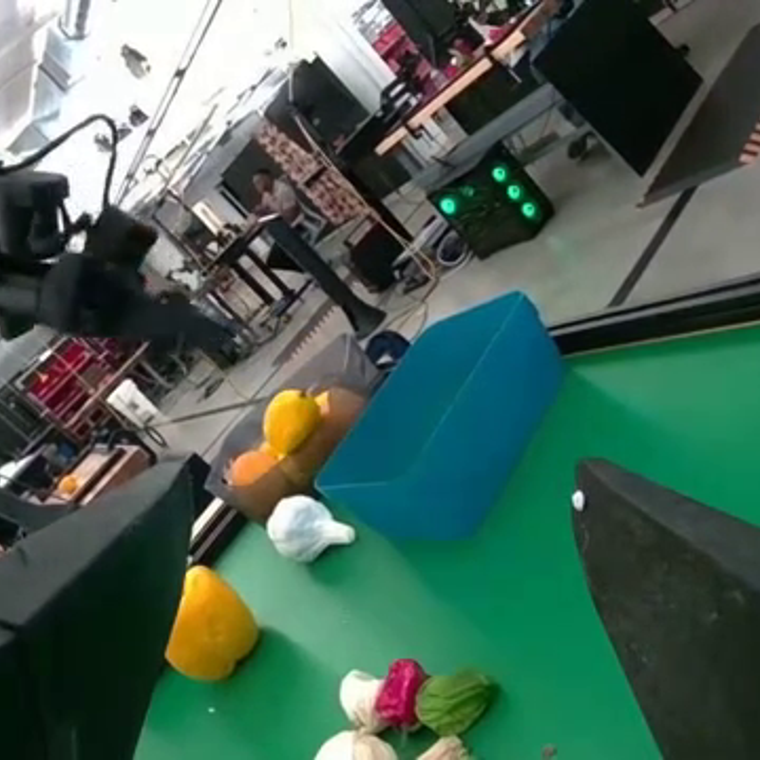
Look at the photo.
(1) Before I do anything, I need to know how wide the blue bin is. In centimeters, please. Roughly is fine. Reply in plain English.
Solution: Best guess: 19 centimetres.
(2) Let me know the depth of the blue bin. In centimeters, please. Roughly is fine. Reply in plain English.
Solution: Approximately 43 centimetres.
